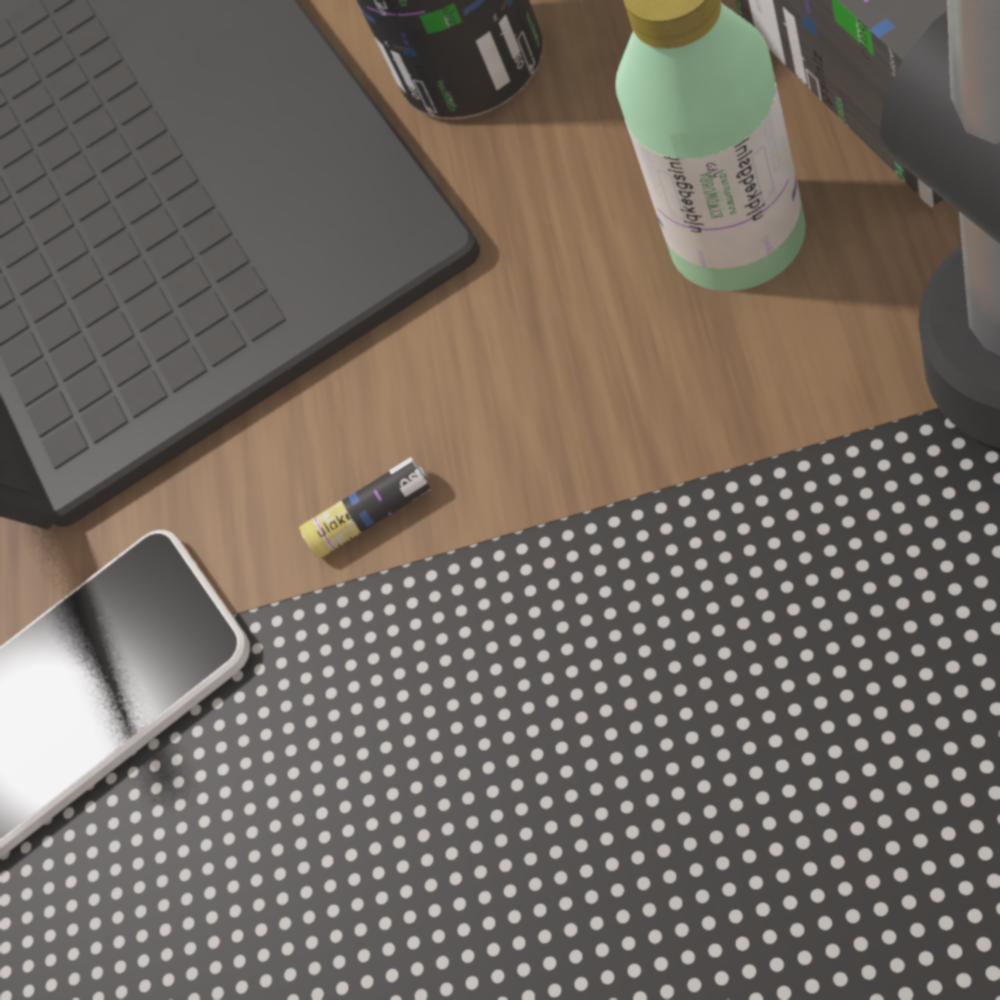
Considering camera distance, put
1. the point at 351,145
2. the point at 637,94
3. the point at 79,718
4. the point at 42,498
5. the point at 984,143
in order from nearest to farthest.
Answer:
the point at 984,143 < the point at 637,94 < the point at 79,718 < the point at 42,498 < the point at 351,145

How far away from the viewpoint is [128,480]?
67.4 centimetres

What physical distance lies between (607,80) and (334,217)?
0.13 m

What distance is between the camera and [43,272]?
0.73 m

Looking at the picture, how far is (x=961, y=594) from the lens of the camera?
21.99 inches

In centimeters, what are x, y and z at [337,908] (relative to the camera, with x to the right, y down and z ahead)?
(-5.5, 13.9, 56.9)

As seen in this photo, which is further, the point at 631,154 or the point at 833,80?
the point at 631,154

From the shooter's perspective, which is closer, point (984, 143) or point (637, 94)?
point (984, 143)

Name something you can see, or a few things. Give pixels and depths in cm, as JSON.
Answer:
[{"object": "bottle", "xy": [711, 141], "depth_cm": 56.6}]

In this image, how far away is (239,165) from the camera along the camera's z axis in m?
0.73

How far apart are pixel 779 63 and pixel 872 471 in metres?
0.20

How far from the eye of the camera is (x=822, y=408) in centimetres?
60.6

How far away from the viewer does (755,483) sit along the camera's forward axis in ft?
1.97

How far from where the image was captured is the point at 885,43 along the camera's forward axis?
0.58 metres

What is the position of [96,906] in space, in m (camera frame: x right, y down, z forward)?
(-0.143, 0.144, 0.596)

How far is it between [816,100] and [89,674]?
0.36m

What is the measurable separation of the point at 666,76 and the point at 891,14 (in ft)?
0.30

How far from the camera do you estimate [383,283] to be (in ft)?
2.22
